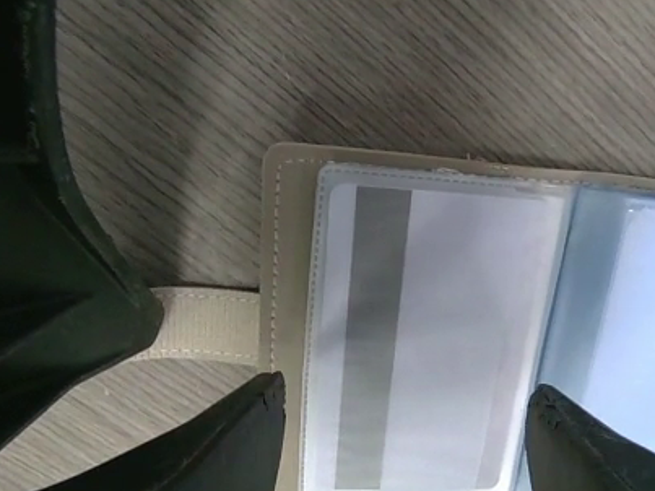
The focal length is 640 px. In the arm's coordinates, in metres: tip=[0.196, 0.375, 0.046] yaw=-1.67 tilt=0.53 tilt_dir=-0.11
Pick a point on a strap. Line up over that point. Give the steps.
Strap: pixel (210, 324)
Where the gripper would land: (402, 362)
Error right in the picture ≈ -0.053 m
Error up in the picture ≈ 0.007 m
Picture right, in the arm's axes = (cos(yaw), sin(yaw)) = (cos(-1.67), sin(-1.67)) = (-0.099, -0.995)
Picture up, in the arm's axes = (-sin(yaw), cos(yaw)) = (0.995, -0.099)
Move = error right * picture right + error up * picture up = -0.053 * (-0.099, -0.995) + 0.007 * (0.995, -0.099) = (0.012, 0.052) m
Goal = tip + move = (0.196, 0.375) + (0.012, 0.052) = (0.208, 0.427) m
Distance to move = sqrt(0.012^2 + 0.052^2) = 0.053 m
Already lined up (within 0.02 m)? 0.053 >= 0.02, so no
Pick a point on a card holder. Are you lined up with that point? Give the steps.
Card holder: pixel (434, 286)
Where the gripper would land: (402, 362)
Error right in the picture ≈ 0.008 m
Error up in the picture ≈ 0.021 m
Picture right, in the arm's axes = (cos(yaw), sin(yaw)) = (cos(-1.67), sin(-1.67)) = (-0.099, -0.995)
Picture up, in the arm's axes = (-sin(yaw), cos(yaw)) = (0.995, -0.099)
Move = error right * picture right + error up * picture up = 0.008 * (-0.099, -0.995) + 0.021 * (0.995, -0.099) = (0.020, -0.010) m
Goal = tip + move = (0.196, 0.375) + (0.020, -0.010) = (0.216, 0.365) m
Distance to move = sqrt(0.020^2 + (-0.010)^2) = 0.022 m
Lined up (within 0.02 m)? 0.022 >= 0.02, so no
